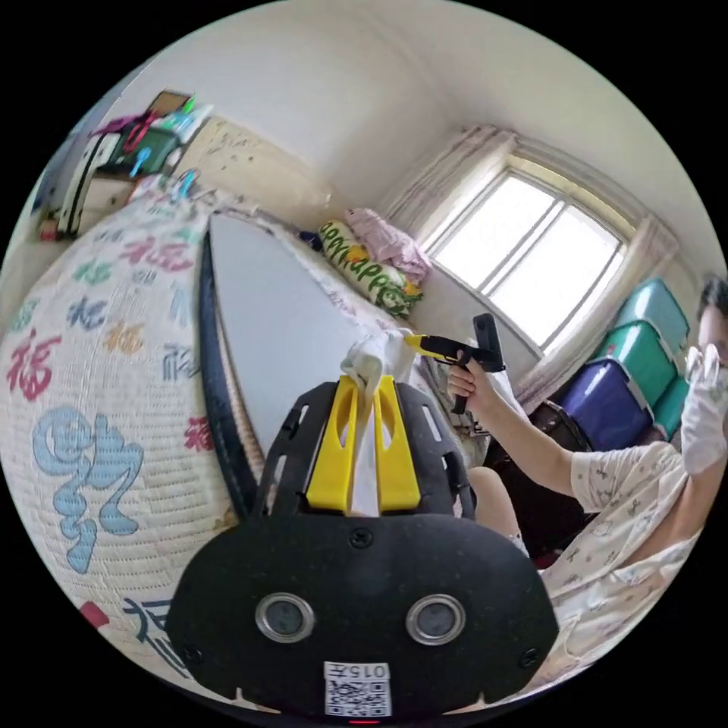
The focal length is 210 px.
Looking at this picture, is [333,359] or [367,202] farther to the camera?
[367,202]

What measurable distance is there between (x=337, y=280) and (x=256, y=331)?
1.525 m

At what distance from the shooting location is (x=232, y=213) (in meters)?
1.477

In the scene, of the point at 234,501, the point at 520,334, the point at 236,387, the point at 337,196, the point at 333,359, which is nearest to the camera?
the point at 234,501

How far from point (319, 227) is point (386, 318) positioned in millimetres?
1741

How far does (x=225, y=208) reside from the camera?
1.463 m

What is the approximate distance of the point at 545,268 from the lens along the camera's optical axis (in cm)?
188.4

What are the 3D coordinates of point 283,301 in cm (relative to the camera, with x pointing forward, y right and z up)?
(84.1, -36.0, 30.7)

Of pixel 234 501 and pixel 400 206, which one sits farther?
pixel 400 206

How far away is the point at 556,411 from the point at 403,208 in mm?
3193

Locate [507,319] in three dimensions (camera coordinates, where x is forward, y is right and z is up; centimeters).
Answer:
(207.2, 158.3, 60.9)

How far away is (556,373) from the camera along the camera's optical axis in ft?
4.702

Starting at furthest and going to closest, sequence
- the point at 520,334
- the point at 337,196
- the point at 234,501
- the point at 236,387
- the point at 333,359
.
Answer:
1. the point at 337,196
2. the point at 520,334
3. the point at 333,359
4. the point at 236,387
5. the point at 234,501

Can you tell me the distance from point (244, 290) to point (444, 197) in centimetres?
290.4

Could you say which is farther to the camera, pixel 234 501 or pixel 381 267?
pixel 381 267

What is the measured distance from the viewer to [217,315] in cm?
52.7

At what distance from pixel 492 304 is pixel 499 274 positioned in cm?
51.7

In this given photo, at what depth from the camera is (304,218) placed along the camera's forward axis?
252.5 cm

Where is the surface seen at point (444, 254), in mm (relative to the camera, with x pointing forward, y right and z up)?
(2751, 1123, 1752)

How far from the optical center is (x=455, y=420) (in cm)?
108.3

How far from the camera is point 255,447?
367 mm

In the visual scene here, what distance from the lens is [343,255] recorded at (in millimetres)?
2209

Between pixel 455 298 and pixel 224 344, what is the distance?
8.214 ft
